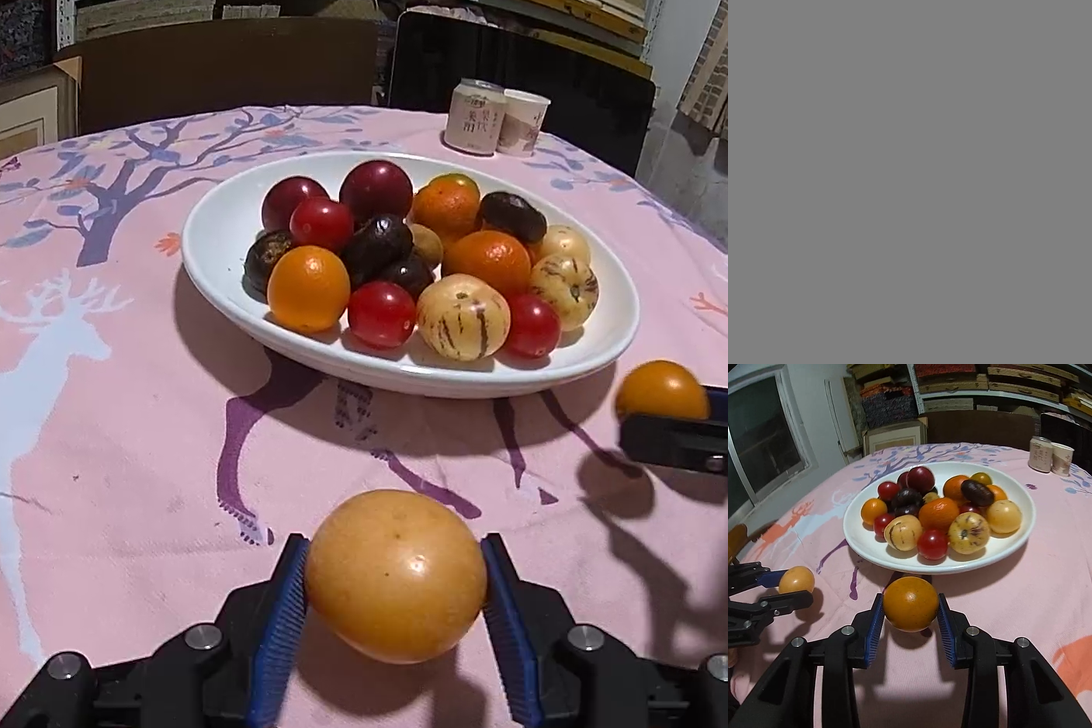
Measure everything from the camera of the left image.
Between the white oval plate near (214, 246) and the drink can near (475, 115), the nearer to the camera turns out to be the white oval plate.
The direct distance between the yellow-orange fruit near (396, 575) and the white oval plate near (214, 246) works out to 206 mm.
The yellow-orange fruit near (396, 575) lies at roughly 100 mm from the camera.
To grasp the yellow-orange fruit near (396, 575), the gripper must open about 43 mm.
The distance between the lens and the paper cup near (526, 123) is 486 mm.
